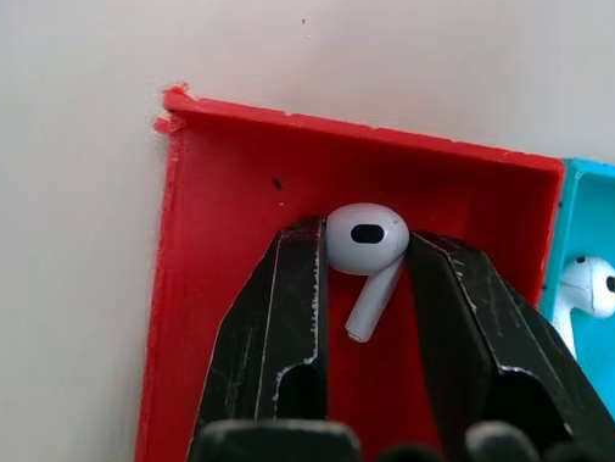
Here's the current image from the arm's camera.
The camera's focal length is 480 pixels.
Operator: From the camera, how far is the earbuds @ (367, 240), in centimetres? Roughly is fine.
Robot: about 9 cm
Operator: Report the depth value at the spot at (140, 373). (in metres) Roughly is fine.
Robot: about 0.11 m
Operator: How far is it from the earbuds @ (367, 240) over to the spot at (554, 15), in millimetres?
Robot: about 75 mm
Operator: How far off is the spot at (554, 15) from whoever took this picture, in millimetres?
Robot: about 110 mm
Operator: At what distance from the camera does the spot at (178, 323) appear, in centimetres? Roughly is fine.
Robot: about 11 cm
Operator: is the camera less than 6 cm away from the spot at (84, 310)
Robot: no
